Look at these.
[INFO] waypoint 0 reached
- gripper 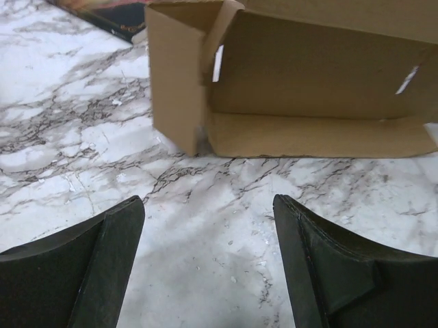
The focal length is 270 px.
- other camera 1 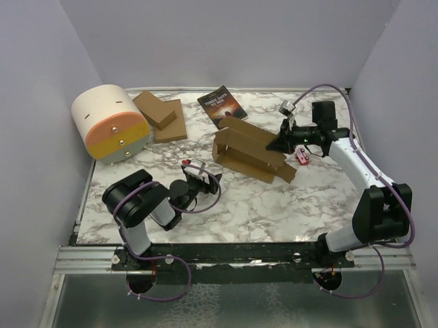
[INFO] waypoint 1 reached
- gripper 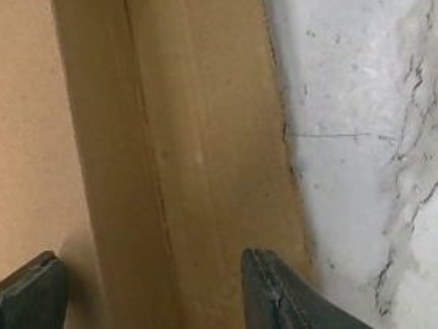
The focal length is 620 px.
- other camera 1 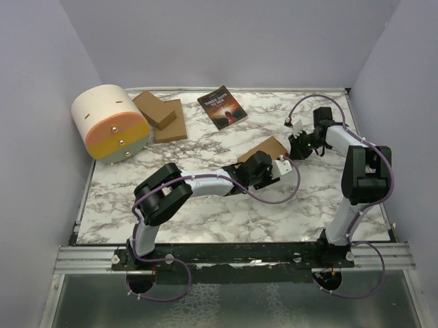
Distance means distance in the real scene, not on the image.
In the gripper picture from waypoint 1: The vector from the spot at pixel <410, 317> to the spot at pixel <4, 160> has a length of 11.7 centimeters.
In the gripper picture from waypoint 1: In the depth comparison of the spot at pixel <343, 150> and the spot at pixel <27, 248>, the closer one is the spot at pixel <27, 248>.
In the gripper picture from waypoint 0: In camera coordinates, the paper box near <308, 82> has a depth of 21.1 centimeters.
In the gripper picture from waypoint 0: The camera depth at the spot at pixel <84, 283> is 8.3 centimeters.
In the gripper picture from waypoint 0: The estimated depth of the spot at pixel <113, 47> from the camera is 28.2 centimeters.
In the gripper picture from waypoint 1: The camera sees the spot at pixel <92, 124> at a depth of 15.7 centimeters.
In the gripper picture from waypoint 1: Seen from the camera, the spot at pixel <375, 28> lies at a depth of 17.7 centimeters.
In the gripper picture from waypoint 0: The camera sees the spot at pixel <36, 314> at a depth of 6.5 centimeters.
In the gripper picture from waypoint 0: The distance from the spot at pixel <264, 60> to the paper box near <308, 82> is 4.4 centimeters.
